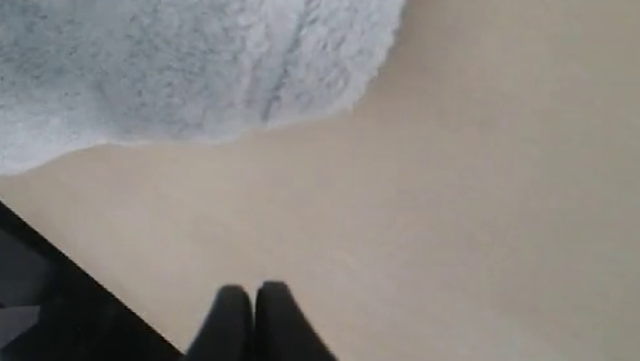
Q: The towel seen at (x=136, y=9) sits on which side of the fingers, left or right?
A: Left.
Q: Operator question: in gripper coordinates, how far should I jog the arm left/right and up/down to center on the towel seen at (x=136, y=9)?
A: Left 0.9 in, then up 2.2 in.
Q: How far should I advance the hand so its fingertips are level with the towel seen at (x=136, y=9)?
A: ~1.3 in.
